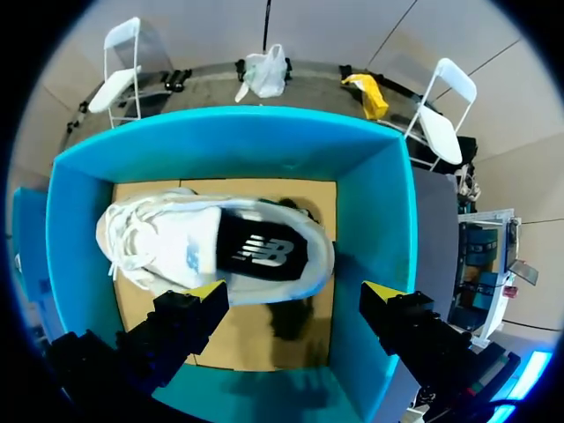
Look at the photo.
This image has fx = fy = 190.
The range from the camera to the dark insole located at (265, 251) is 0.183 meters.
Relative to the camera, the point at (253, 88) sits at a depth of 1.014 meters.
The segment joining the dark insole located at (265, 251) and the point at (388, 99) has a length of 1.758 meters.
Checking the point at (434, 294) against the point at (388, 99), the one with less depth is the point at (434, 294).
